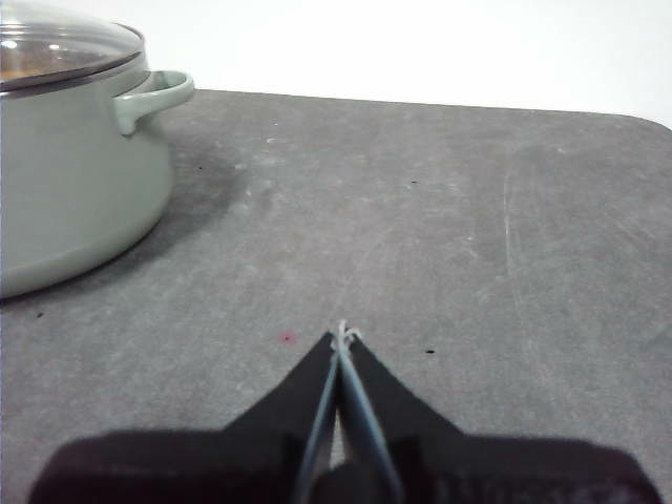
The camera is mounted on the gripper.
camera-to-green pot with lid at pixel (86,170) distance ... 28.8 centimeters.
